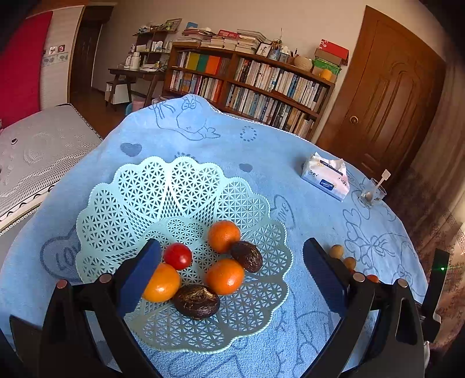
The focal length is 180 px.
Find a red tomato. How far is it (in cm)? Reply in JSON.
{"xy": [178, 256], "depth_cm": 16.3}
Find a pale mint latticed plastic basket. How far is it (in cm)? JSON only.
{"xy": [180, 201], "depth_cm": 23.4}
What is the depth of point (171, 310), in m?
0.135
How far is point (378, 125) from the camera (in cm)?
100.7
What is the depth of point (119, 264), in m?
0.142
